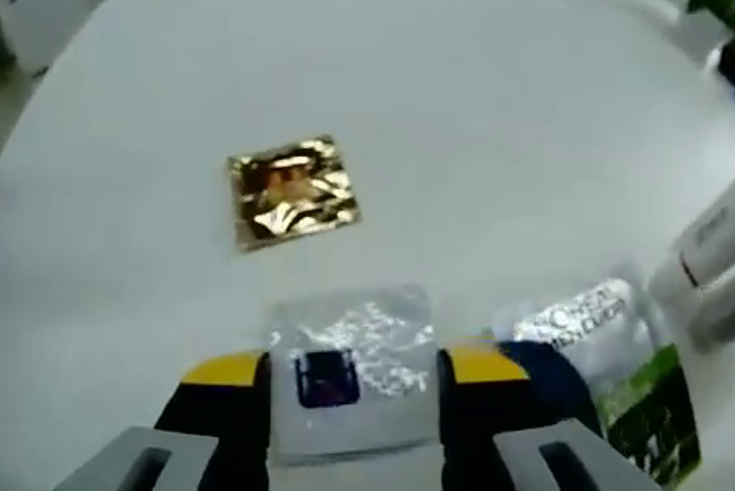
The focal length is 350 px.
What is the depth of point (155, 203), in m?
0.18
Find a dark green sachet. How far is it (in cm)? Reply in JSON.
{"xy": [611, 375], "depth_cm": 11.7}
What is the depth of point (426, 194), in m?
0.18
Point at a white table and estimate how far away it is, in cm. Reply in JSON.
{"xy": [440, 82], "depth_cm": 24.1}
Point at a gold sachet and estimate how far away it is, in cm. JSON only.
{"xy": [292, 191], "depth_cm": 18.3}
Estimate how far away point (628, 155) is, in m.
0.21
